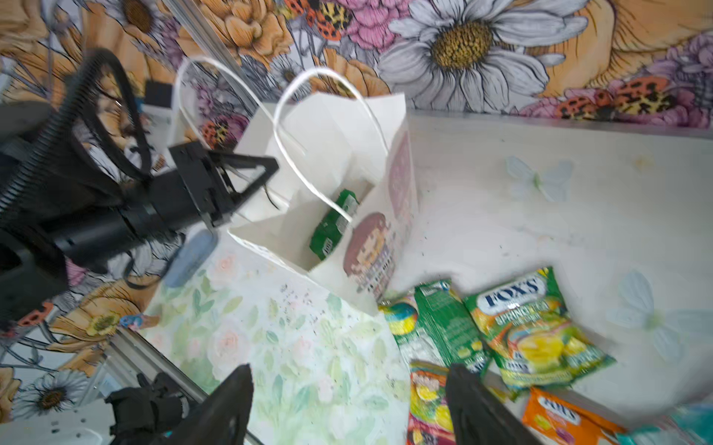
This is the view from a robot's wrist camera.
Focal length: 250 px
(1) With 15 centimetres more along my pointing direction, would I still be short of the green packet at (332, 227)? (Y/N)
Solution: Y.
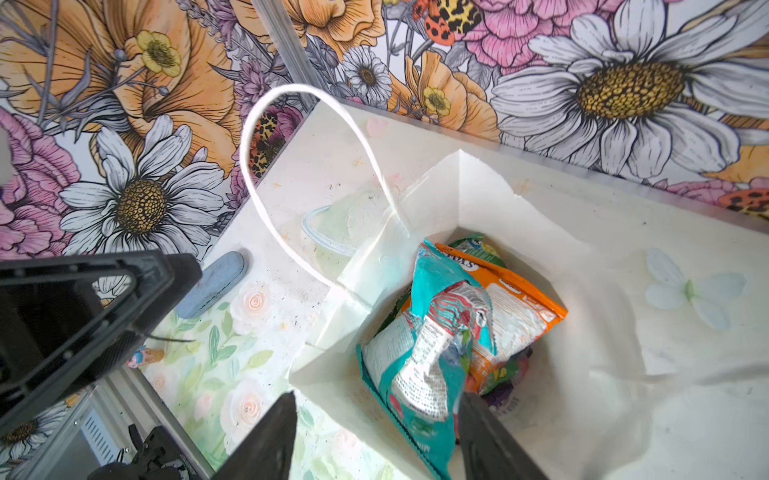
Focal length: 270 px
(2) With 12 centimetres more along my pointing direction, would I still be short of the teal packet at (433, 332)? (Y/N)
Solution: N.
